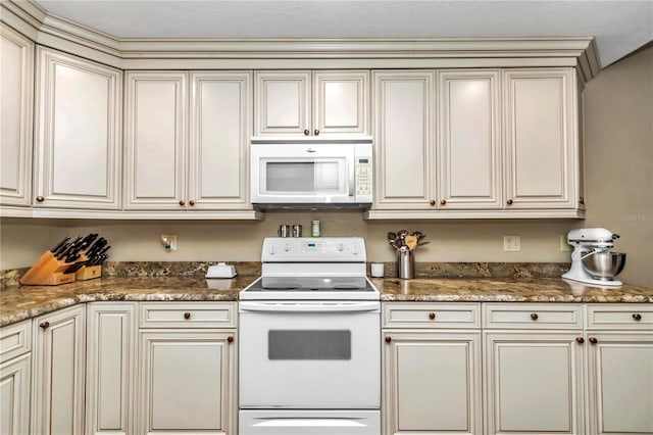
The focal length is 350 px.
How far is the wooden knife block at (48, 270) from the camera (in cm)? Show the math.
Endpoints: (20, 278), (75, 278)
True size ≈ 31.6 cm
Size in pixels = 75 - 20 = 55 px
Distance from the camera = focal length · true size / size in pixels = 350 · 31.6 / 55 = 201.1 cm
